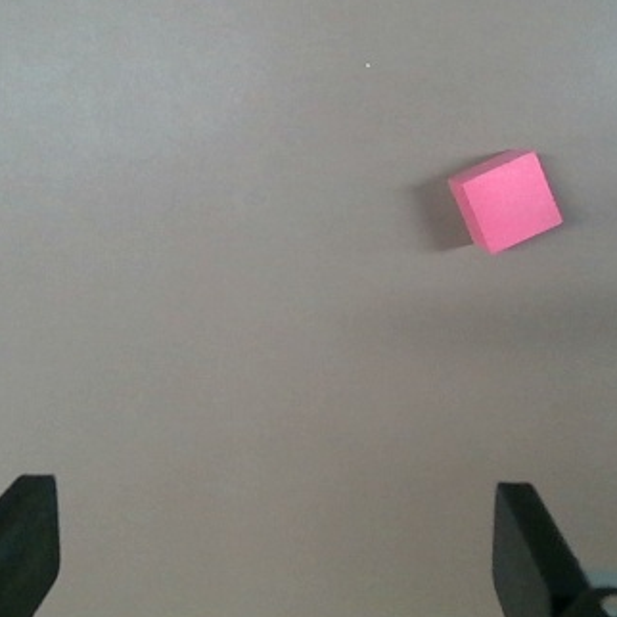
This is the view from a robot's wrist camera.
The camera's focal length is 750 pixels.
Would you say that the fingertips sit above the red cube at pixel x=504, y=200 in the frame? No.
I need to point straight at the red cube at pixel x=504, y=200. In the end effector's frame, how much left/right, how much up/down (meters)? The gripper should go 0.145 meters to the right and 0.060 meters up.
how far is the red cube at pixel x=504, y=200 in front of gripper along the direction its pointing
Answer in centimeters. 39.9 centimeters in the pointing direction.
